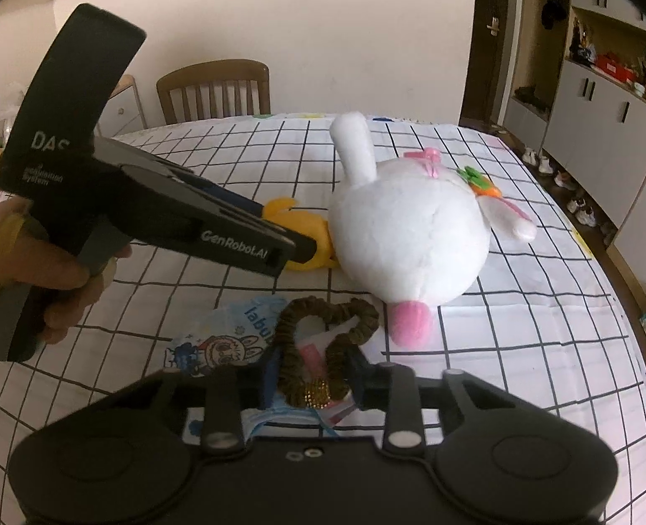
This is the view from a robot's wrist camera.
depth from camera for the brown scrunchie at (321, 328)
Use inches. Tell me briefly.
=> Around 6.2in.
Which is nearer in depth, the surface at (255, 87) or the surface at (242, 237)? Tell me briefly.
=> The nearer one is the surface at (242, 237).
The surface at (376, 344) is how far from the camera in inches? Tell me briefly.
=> 7.3in.
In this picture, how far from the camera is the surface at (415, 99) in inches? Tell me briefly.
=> 41.1in.
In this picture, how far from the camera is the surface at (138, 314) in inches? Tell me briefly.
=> 7.8in or so.
